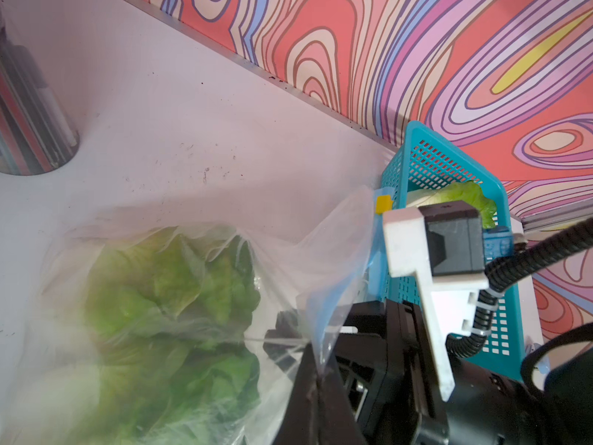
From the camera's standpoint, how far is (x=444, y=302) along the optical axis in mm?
120

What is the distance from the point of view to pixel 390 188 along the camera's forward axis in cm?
41.1

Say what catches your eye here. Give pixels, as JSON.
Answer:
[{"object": "clear bag", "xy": [304, 250]}]

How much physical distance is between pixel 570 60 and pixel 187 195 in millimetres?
596

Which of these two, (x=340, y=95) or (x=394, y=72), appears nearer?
(x=394, y=72)

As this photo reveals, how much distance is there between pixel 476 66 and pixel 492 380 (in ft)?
1.464

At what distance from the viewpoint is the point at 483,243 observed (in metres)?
0.111

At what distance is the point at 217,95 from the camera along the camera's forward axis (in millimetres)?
397

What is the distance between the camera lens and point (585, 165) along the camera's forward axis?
1.616 feet

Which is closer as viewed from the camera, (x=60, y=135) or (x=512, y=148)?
(x=60, y=135)

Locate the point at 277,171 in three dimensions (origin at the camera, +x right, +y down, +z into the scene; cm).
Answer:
(-2.9, -7.6, 39.9)

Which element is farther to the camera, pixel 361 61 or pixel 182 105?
pixel 361 61

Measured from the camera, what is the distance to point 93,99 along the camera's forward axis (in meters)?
0.327

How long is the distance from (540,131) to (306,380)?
2.119ft

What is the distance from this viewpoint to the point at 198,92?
0.385 meters

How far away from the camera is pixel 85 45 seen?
1.123ft

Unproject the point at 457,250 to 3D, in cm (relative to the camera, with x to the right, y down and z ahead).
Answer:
(7.7, 1.2, 11.4)

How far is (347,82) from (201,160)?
29.9cm
